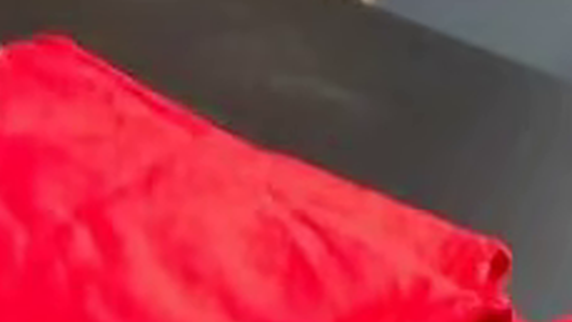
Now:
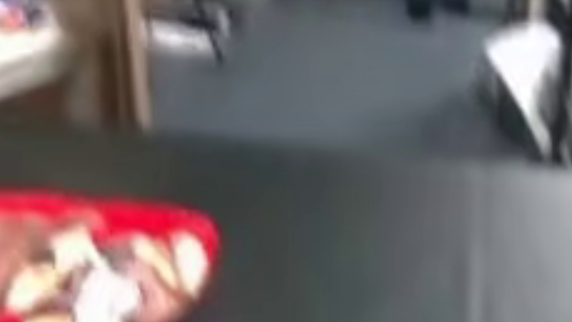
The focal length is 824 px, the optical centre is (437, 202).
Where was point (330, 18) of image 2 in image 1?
out of view
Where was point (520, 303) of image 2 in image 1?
out of view
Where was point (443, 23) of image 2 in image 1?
out of view
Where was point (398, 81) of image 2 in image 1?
out of view
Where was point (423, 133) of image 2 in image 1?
out of view
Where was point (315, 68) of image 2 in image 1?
out of view
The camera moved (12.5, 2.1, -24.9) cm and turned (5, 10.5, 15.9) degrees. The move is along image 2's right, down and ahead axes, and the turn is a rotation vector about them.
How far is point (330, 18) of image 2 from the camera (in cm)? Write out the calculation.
In image 1: out of view, so can't triangulate
Estimated depth ≈ 599.0 cm
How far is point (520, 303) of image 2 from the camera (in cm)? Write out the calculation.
In image 1: out of view, so can't triangulate
Estimated depth ≈ 54.7 cm
